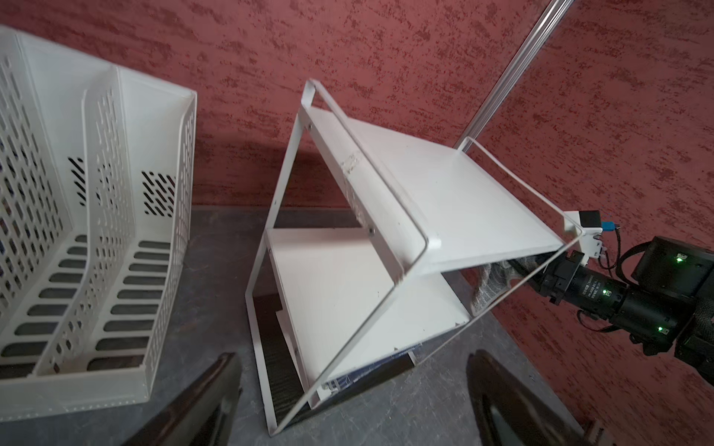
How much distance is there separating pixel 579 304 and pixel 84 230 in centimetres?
77.8

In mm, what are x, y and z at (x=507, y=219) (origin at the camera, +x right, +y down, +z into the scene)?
(176, -3, 288)

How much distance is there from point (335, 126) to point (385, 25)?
37.7 centimetres

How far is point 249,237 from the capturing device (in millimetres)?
554

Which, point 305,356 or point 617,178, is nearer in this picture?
point 305,356

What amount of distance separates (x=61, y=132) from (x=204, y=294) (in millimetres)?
278

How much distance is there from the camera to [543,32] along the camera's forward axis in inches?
26.44

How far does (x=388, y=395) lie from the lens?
1.466 feet

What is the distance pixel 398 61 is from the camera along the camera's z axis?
22.05 inches

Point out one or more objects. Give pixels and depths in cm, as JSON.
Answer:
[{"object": "bookshelf", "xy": [444, 192], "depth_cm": 26.2}]

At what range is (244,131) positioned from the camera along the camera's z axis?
51.7 centimetres

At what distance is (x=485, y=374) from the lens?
83 mm

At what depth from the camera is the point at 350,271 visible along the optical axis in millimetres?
368

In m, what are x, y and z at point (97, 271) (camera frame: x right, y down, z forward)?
(-0.331, 0.061, 0.323)

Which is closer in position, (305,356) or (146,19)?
(305,356)

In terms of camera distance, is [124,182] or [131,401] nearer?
[131,401]

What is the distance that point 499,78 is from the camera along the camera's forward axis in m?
0.75

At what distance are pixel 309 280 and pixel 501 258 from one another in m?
0.22
